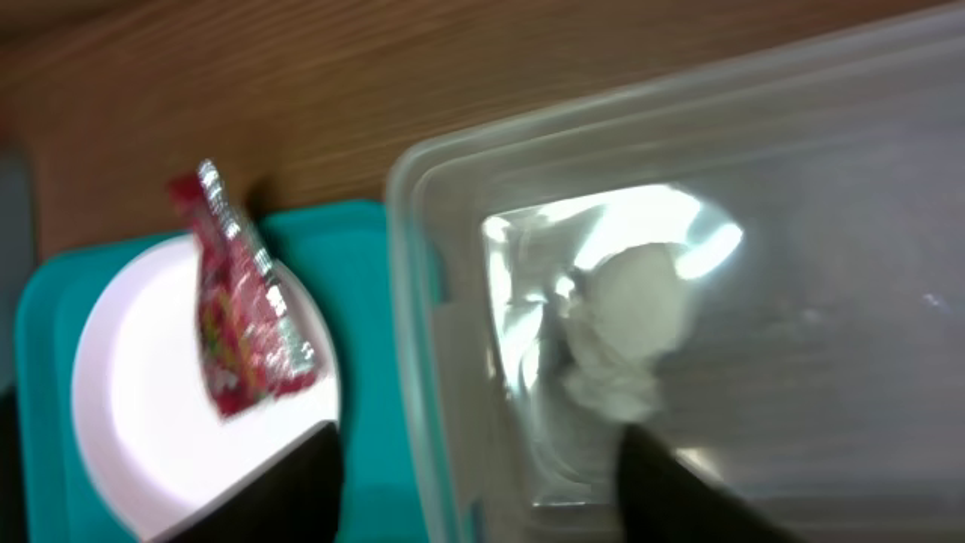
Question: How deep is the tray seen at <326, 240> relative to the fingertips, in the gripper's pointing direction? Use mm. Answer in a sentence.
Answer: Counting only the direction the gripper points, the tray seen at <326, 240> is ahead of the jaw tips by 203 millimeters.

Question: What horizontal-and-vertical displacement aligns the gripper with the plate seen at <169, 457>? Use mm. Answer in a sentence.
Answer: Lining the jaws up with the plate seen at <169, 457> requires a translation of 197 millimeters to the left and 166 millimeters down.

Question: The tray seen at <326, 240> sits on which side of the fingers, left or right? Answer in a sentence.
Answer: To reach the tray seen at <326, 240>, the hand has to go left.

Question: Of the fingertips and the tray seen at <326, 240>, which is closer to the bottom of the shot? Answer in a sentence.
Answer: The fingertips are closer to the bottom edge than the tray seen at <326, 240>.

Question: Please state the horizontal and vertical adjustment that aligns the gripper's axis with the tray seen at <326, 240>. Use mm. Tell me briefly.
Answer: Move 93 millimeters to the left and 36 millimeters down.

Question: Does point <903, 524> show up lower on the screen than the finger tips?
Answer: Yes.

